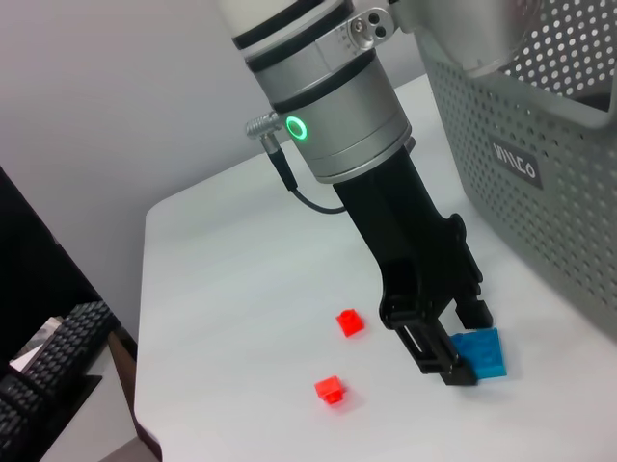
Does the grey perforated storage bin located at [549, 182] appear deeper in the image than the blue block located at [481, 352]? Nope.
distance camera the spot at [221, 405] Roughly 43.7 cm.
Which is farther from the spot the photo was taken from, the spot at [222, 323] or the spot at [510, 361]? The spot at [222, 323], by depth.
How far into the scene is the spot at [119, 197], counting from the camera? The camera is 81.2 cm from the spot at [119, 197].
